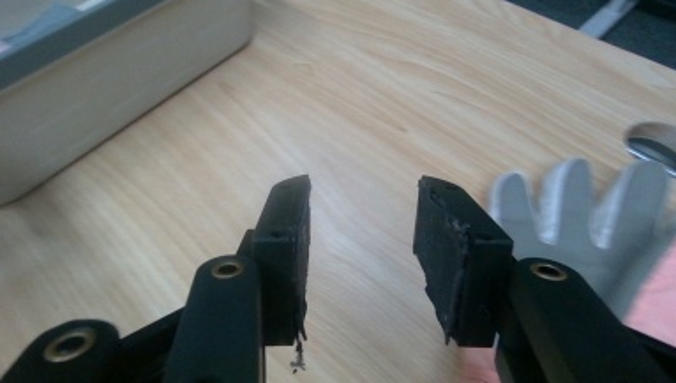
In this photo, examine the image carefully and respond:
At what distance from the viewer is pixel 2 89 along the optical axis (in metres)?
0.20

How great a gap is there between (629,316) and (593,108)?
0.597 feet

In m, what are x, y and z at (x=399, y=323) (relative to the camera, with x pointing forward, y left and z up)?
(0.204, -0.033, -0.070)

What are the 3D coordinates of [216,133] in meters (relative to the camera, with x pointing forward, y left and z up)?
(0.277, 0.089, 0.043)

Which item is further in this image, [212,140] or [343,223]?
[212,140]

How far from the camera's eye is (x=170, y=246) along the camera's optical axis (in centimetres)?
22.9

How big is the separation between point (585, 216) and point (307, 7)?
28.9 cm

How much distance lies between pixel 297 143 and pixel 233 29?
0.382 ft

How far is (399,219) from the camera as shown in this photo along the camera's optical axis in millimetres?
238

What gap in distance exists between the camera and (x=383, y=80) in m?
0.31

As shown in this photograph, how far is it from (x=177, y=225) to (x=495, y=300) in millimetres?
207

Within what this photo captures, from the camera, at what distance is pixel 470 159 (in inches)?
10.33

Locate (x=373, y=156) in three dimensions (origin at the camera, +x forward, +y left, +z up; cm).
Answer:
(26.4, -2.4, 2.4)

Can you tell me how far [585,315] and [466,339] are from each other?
0.03 meters

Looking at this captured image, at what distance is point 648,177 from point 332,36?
0.25 meters

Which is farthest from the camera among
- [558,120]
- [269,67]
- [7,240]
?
[269,67]

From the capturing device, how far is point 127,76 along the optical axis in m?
0.26

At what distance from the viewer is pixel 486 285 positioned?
0.250 feet

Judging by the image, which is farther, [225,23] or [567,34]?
[567,34]

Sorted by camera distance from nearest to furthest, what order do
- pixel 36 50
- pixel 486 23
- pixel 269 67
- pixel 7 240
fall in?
1. pixel 36 50
2. pixel 7 240
3. pixel 269 67
4. pixel 486 23

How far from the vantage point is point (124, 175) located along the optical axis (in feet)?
0.85

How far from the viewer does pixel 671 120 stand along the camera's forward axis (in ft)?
0.92

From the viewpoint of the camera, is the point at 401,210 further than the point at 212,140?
No
